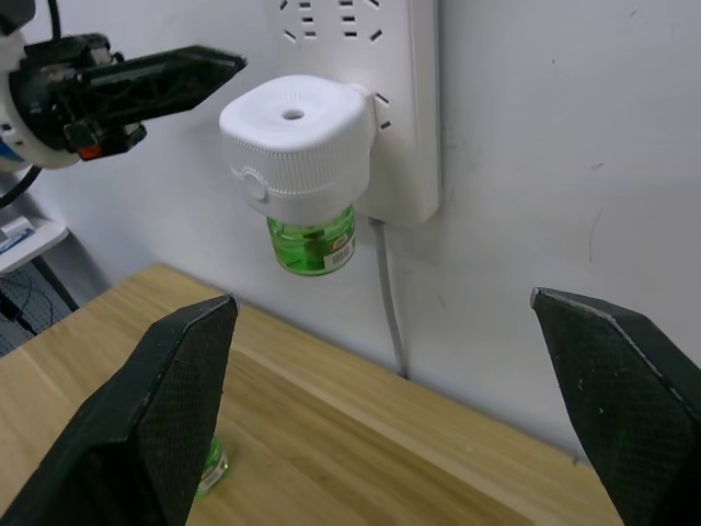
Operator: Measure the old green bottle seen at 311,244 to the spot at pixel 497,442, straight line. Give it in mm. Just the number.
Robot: 215
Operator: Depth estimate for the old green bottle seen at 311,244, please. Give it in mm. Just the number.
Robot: 199
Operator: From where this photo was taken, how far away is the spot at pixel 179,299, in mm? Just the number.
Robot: 532
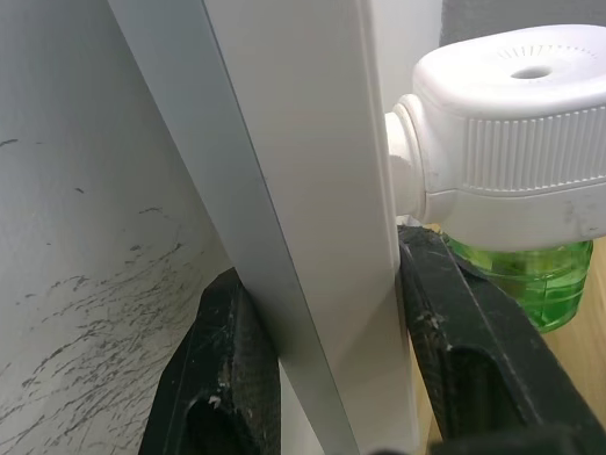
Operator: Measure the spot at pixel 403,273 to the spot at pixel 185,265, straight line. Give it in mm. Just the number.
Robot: 51
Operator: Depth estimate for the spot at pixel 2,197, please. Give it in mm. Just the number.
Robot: 67
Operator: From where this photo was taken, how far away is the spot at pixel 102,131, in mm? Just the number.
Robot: 78
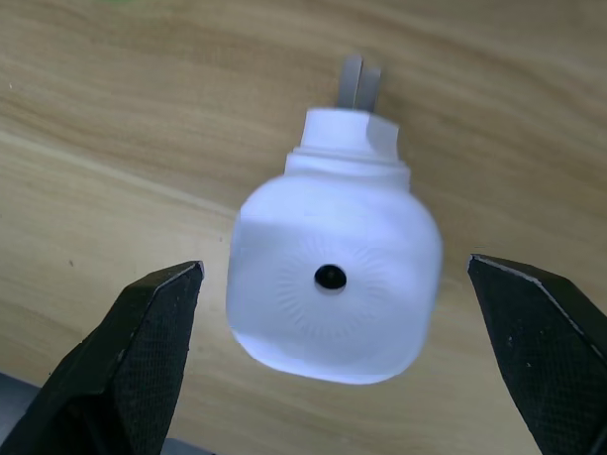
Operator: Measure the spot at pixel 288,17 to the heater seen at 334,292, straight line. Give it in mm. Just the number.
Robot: 94
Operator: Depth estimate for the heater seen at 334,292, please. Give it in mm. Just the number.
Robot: 93
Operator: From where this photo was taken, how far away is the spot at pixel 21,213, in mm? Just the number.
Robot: 153
